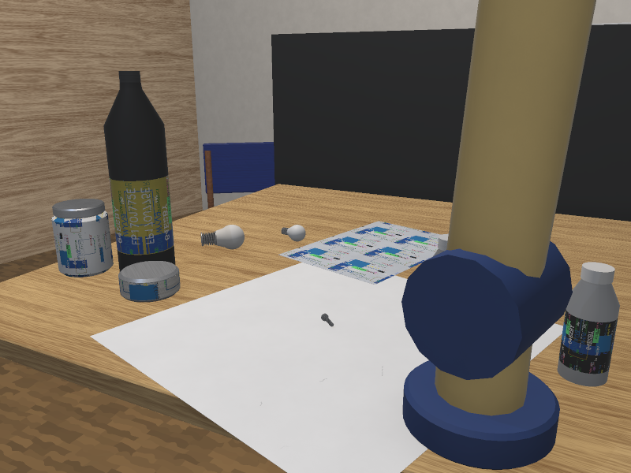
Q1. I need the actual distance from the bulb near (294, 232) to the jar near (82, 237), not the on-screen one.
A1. They're about 36.6 centimetres apart.

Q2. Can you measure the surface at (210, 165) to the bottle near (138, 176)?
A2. Around 173.9 centimetres, point to point.

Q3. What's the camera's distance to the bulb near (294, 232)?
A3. Maybe 104.5 centimetres.

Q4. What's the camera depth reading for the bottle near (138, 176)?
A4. About 83.3 centimetres from the camera.

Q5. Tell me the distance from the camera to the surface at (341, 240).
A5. About 106.5 centimetres.

